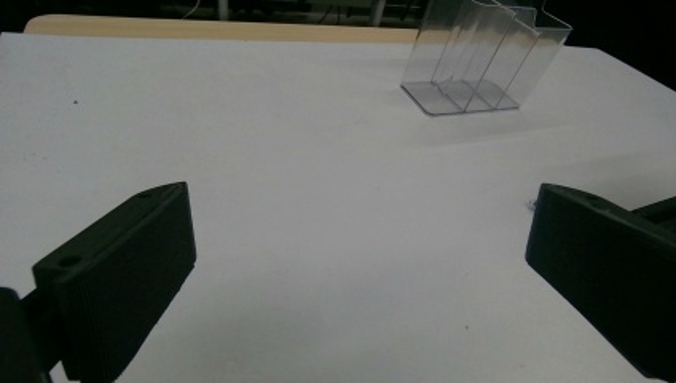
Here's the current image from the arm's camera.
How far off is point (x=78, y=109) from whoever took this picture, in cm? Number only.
24.4
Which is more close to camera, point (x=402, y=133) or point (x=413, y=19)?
point (x=402, y=133)
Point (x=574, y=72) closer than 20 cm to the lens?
No.
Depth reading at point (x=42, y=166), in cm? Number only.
20.4
